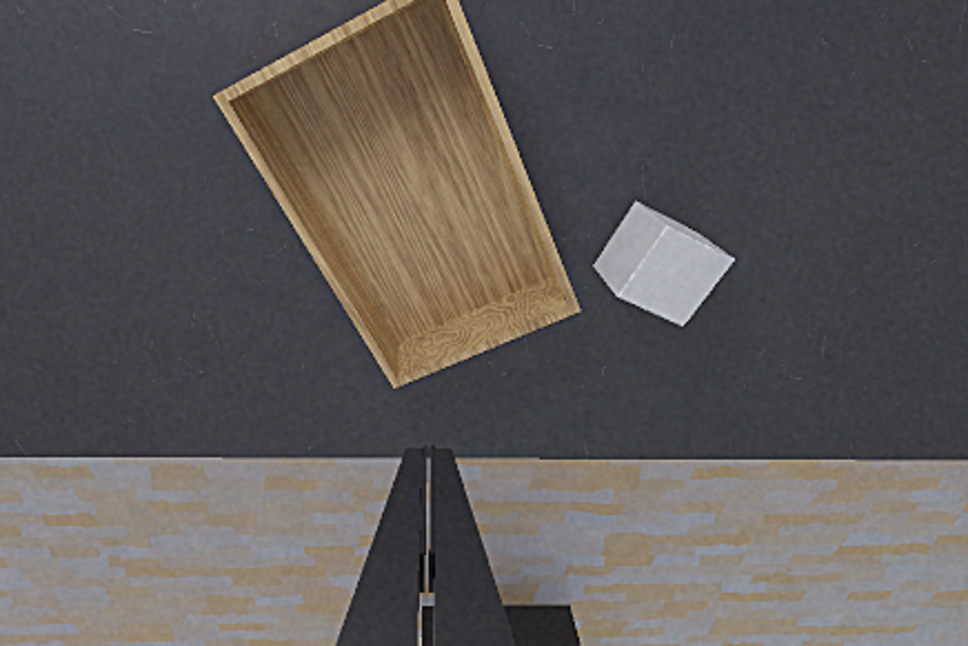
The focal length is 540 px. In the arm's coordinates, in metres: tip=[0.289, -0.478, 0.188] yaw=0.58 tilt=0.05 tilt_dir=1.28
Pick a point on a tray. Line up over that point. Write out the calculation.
Tray: at (405, 183)
Spot straight below the gripper: (417, 184)
Gap right in the image ≈ -0.008 m
Gap up in the image ≈ 0.000 m
Image right, in the arm's axes = (cos(yaw), sin(yaw)) = (cos(0.58), sin(0.58)) = (0.836, 0.548)
Image up, in the arm's axes = (-sin(yaw), cos(yaw)) = (-0.548, 0.836)
Move = gap right × image right + gap up × image up = -0.008 × (0.836, 0.548) + 0.000 × (-0.548, 0.836) = (-0.007, -0.004) m
Target = tip + move = (0.289, -0.478) + (-0.007, -0.004) = (0.282, -0.482) m
Distance to move = √((-0.007)² + (-0.004)²) = 0.008 m
Lined up before moving (within 0.02 m)? 0.008 < 0.02, so yes
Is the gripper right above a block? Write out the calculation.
Block: at (660, 265)
Spot straight below the gripper: (417, 184)
Gap right in the image ≈ 0.135 m
Gap up in the image ≈ -0.033 m
Image right, in the arm's axes = (cos(yaw), sin(yaw)) = (cos(0.58), sin(0.58)) = (0.836, 0.548)
Image up, in the arm's axes = (-sin(yaw), cos(yaw)) = (-0.548, 0.836)
Move = gap right × image right + gap up × image up = 0.135 × (0.836, 0.548) + (-0.033) × (-0.548, 0.836) = (0.131, 0.046) m
Target = tip + move = (0.289, -0.478) + (0.131, 0.046) = (0.420, -0.432) m
Distance to move = √(0.131² + 0.046²) = 0.139 m
Lined up (within 0.02 m)? 0.139 ≥ 0.02, so no
